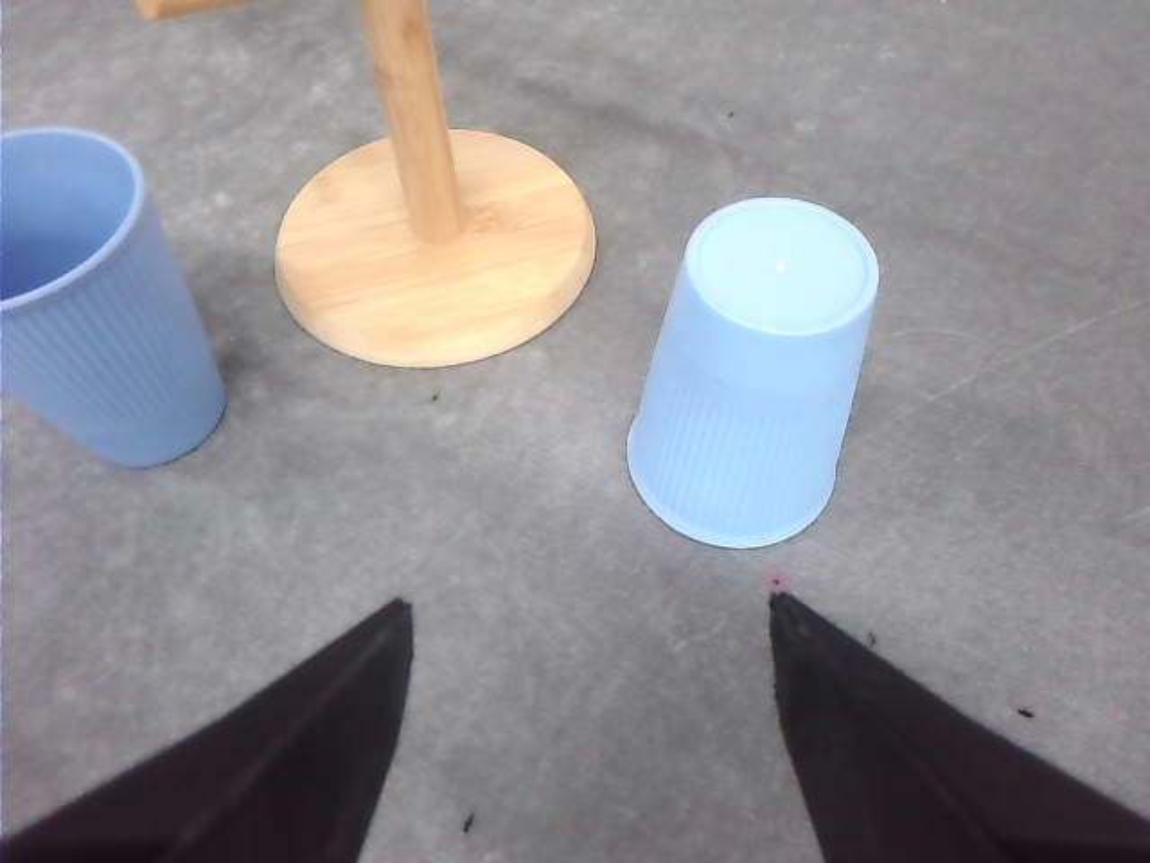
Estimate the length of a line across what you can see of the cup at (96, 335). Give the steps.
Physical size ≈ 12.5 cm
Edge pixels: (26, 130), (141, 465)
Size in the image = sqrt((141 - 26)^2 + (465 - 130)^2) = 354 px
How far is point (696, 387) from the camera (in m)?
0.258
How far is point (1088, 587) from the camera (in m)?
0.300
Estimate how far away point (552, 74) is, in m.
0.475
